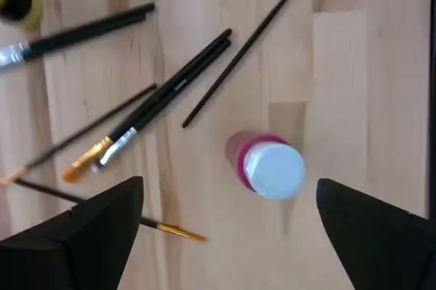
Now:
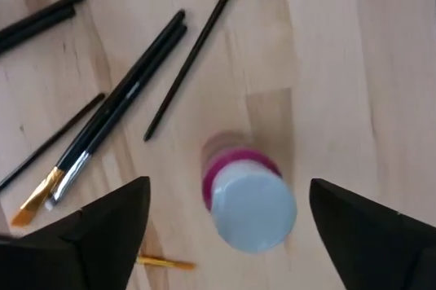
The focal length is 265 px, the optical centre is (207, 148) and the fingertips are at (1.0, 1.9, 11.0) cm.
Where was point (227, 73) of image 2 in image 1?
[257, 83]
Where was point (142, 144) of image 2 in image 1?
[180, 130]
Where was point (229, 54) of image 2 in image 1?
[260, 67]
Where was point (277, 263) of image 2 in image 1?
[276, 245]
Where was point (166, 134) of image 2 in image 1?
[201, 125]
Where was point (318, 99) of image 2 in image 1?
[326, 115]
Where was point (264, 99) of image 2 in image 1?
[283, 109]
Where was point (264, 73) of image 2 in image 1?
[286, 88]
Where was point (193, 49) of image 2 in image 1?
[233, 60]
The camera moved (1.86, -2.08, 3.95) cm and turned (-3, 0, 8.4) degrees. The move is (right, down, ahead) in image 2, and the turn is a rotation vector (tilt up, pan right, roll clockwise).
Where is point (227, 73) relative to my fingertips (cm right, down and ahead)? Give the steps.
In image 1: (257, 83)
Lens distortion: small
Corrected for the turn = (257, 83) rotated by (3, 0, -8.4) degrees = (247, 61)
Parallax in x = 247 − 227 = 20 px
Pixels from centre = 247 − 207 = 40 px
Depth = (focal length × move right − pixels from centre × move ahead) ÷ parallax = (265 × 1.86 − 40 × 3.95) ÷ 20 = (492.9 − 158) ÷ 20 = 334.9 ÷ 20 = 16.7 cm
Right of the camera = (x − centre x) × depth ÷ focal length = (227 − 207) × 16.7 ÷ 265 = 1.3 cm
Down from the camera = (y − centre y) × depth ÷ focal length = (73 − 148) × 16.7 ÷ 265 = -4.7 cm
From the fingertips = (right, down, depth) − fingertips = (1.3, -4.7, 16.7) − (1.0, 1.9, 11.0) = (0.3, -6.6, 5.7) cm
Between the fingers? no
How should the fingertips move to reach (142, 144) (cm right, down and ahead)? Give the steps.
In image 1: (180, 130)
Lens distortion: small
Corrected for the turn = (180, 130) rotated by (3, 0, -8.4) degrees = (177, 120)
Parallax in x = 177 − 142 = 35 px
Pixels from centre = 177 − 207 = -30 px
Depth = (focal length × move right − pixels from centre × move ahead) ÷ parallax = (265 × 1.86 − (-30) × 3.95) ÷ 35 = (492.9 − (-118.5)) ÷ 35 = 611.4 ÷ 35 = 17.5 cm
Right of the camera = (x − centre x) × depth ÷ focal length = (142 − 207) × 17.5 ÷ 265 = -4.3 cm
Down from the camera = (y − centre y) × depth ÷ focal length = (144 − 148) × 17.5 ÷ 265 = -0.3 cm
From the fingertips = (right, down, depth) − fingertips = (-4.3, -0.3, 17.5) − (1.0, 1.9, 11.0) = (-5.3, -2.2, 6.5) cm
Between the fingers? no
